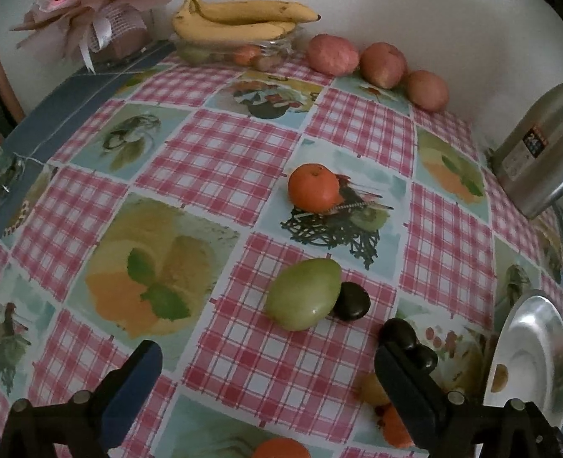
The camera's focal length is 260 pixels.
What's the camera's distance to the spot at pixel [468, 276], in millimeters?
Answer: 197 millimeters
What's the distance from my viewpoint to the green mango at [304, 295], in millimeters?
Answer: 140 millimeters
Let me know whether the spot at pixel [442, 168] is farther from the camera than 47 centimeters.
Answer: No
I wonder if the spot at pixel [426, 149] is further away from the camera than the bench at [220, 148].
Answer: Yes
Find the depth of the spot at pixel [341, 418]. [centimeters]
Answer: 13.4 centimeters
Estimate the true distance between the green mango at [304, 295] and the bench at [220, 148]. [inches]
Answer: 6.5 inches
